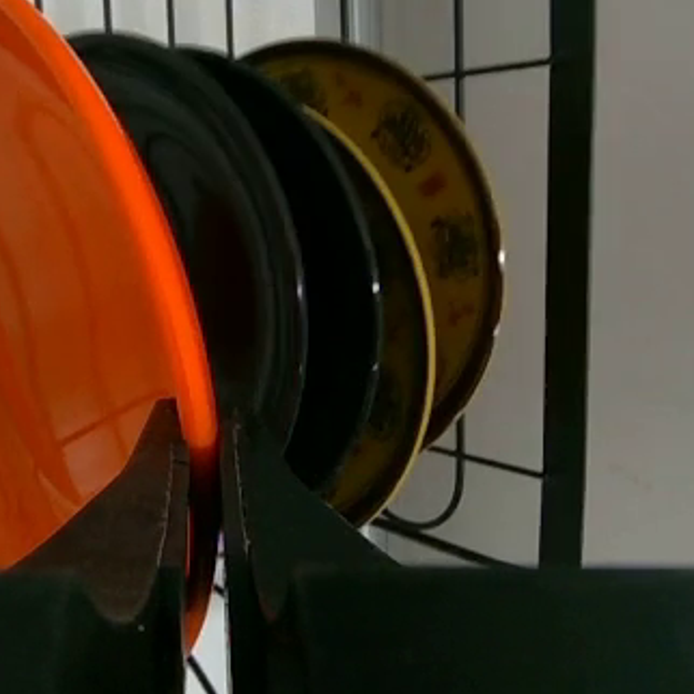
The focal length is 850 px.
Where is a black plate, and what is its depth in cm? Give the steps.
Position in the image: (324, 207)
Endpoints: (257, 71), (352, 441)
Apparent size = sqrt((352 - 257)^2 + (441 - 71)^2) = 382 px
Real size ≈ 9.9 cm
Depth = focal length * real size / apparent size = 850 * 9.9 / 382 = 22.0 cm
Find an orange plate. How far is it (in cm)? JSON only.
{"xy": [26, 257], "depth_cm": 17.7}
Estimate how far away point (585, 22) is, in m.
0.249
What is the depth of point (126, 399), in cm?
16.0
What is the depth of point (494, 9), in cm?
40.6
